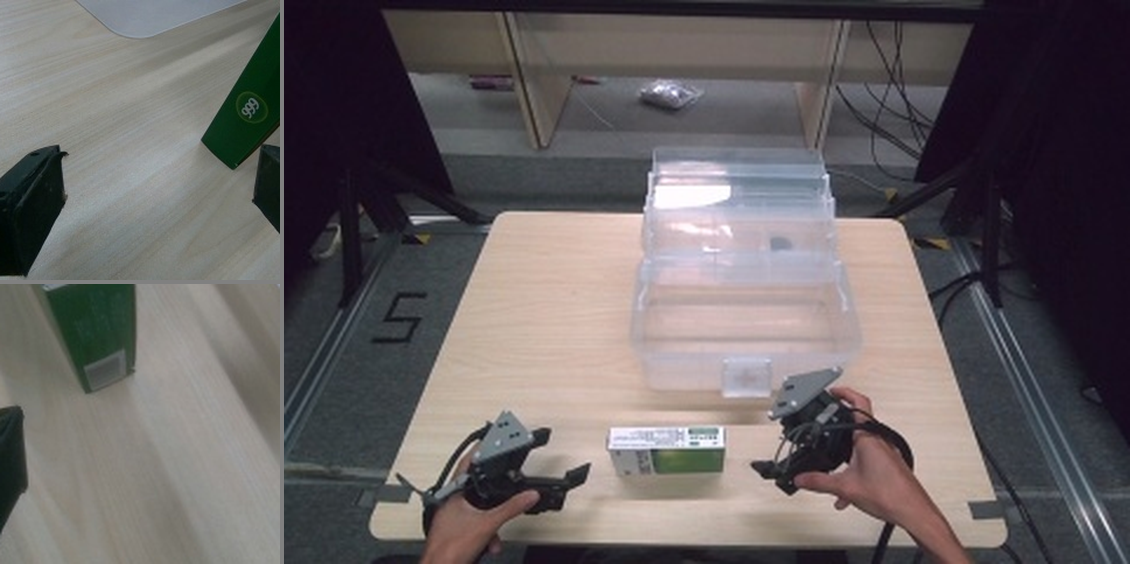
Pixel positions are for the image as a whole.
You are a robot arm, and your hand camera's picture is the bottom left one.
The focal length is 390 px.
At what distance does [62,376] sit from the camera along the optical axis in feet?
0.625

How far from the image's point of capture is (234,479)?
0.181m

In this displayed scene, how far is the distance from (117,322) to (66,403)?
0.210ft

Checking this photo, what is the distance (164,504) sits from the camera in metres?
0.176

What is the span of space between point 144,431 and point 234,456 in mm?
44

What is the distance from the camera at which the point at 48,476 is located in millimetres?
178

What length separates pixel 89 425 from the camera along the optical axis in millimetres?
185

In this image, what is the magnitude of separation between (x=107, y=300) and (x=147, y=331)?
0.263 ft

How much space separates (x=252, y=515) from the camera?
177 mm

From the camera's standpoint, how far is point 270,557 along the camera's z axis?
173mm

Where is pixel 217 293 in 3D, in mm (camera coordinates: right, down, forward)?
(42, -71, 207)

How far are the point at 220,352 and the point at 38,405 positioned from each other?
0.096 meters

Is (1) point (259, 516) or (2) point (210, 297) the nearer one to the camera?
(1) point (259, 516)

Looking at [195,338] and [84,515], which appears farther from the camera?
[195,338]

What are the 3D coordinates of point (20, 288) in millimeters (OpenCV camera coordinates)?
(-65, -73, 202)

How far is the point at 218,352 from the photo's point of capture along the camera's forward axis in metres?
0.197
